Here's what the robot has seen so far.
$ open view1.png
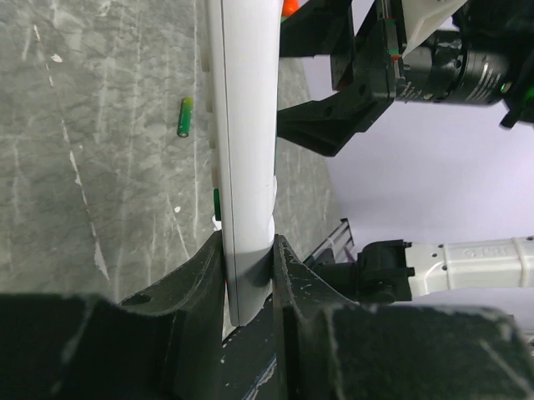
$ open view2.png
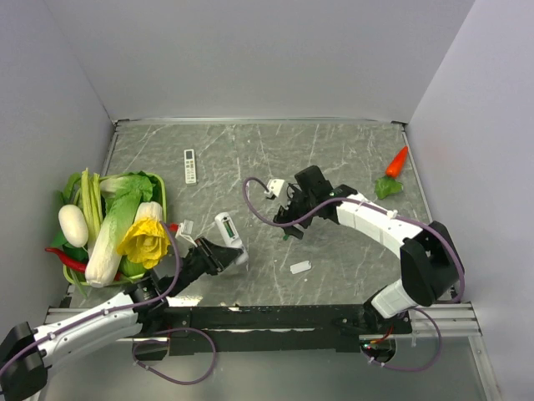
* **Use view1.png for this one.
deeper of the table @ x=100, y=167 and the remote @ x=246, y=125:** The table.
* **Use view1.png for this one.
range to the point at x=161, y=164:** 29 centimetres.
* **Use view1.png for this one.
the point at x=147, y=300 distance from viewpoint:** 8 centimetres.
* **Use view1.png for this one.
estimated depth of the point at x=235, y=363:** 32 centimetres.
